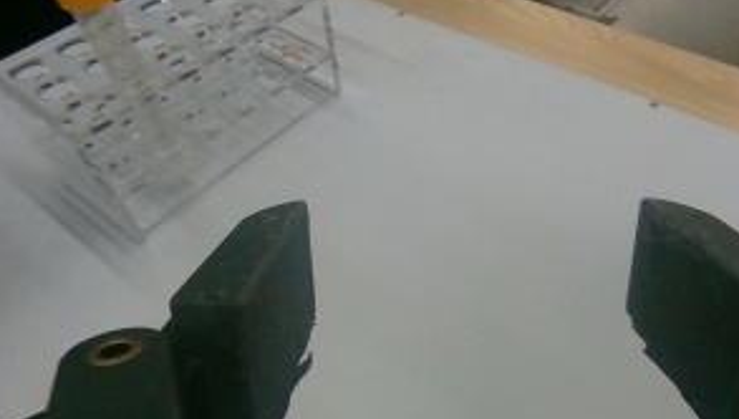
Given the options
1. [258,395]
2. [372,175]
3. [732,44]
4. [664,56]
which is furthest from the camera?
[732,44]

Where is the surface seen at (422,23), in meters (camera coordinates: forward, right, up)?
(0.414, 0.041, 0.137)

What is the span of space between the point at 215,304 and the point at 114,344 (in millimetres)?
14

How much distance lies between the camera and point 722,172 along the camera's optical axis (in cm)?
28.4

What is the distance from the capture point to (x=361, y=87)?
0.369 m

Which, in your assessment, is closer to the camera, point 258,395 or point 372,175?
point 258,395

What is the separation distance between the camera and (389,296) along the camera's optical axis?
25.7 centimetres

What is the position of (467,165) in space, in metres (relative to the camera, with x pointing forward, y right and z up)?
(0.310, 0.057, 0.025)

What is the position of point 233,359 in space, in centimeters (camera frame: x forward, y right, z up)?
(7.3, -1.8, -2.0)

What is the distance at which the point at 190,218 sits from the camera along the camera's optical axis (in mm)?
305

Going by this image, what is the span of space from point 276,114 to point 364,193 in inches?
3.37

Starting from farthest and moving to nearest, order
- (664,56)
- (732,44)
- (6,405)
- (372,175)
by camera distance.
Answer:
(732,44) → (664,56) → (372,175) → (6,405)

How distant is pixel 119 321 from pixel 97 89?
0.107 metres

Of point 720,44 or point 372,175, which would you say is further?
point 720,44

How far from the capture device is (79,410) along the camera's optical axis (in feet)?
0.204

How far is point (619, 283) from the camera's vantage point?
247 millimetres

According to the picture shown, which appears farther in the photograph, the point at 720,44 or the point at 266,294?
the point at 720,44

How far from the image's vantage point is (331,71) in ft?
1.227

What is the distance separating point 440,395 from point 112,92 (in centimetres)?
19.9

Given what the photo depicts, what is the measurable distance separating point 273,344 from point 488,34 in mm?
400

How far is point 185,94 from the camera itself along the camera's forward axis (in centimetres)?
29.2

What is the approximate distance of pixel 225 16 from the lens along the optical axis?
0.305 meters

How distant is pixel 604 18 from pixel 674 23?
0.698ft
